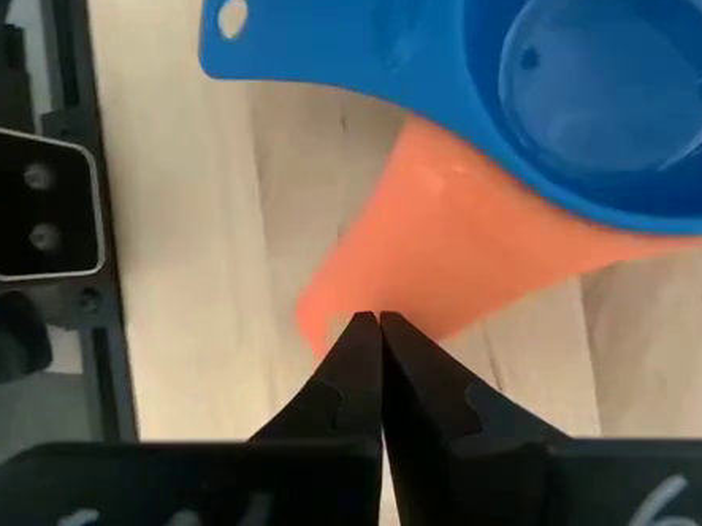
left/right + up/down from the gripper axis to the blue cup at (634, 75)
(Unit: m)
0.067 m to the right; 0.050 m up.
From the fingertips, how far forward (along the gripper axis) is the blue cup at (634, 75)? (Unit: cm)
4.1 cm.
